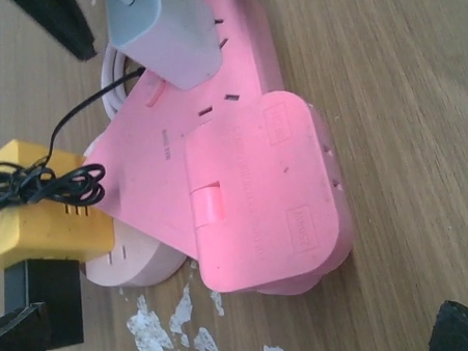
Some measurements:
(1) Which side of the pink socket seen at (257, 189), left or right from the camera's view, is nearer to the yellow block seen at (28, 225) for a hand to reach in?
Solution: left
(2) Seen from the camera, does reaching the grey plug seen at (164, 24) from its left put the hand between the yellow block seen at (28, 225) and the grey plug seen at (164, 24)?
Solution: yes
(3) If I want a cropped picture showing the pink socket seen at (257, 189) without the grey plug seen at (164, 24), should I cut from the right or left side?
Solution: left
